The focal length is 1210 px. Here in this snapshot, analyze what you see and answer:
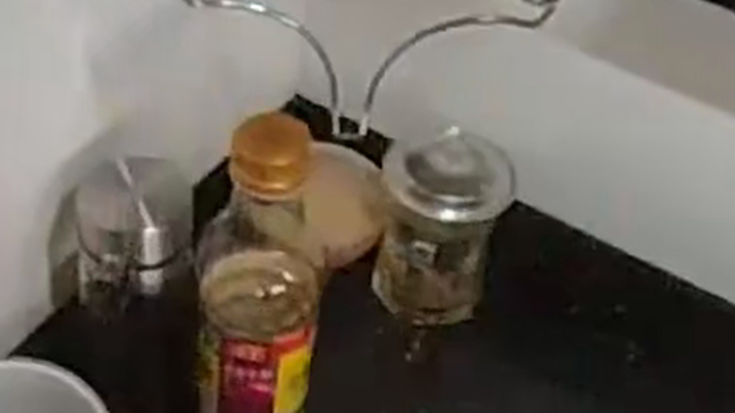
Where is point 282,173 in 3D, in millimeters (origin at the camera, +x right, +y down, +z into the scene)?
(-43, -17, 609)

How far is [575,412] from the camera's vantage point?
83.5cm

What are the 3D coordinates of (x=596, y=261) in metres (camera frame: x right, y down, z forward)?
(0.155, 0.038, 0.834)

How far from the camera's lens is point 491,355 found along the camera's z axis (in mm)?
842

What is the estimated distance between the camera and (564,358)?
0.838 metres

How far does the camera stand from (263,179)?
608 millimetres

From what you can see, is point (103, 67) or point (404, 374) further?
point (404, 374)

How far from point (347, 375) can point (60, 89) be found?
30.4 cm

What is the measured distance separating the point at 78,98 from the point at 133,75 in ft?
0.128

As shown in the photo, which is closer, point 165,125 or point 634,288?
point 165,125

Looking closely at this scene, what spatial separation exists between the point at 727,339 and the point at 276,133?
0.375m

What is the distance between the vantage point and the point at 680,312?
82.3 cm

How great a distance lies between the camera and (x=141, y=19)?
668 millimetres

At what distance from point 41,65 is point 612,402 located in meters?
0.445

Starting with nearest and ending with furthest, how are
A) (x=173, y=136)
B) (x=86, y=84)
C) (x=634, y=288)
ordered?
(x=86, y=84), (x=173, y=136), (x=634, y=288)

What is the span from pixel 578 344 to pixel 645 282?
6.1 centimetres

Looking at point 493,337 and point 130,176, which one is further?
point 493,337

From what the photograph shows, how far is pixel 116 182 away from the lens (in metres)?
0.663

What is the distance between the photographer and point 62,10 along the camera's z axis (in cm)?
62.2

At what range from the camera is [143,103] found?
2.295 feet

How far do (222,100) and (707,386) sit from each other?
373mm

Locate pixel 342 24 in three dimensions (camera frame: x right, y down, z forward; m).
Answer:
(-0.015, -0.110, 0.743)

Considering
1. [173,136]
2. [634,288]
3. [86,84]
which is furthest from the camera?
[634,288]
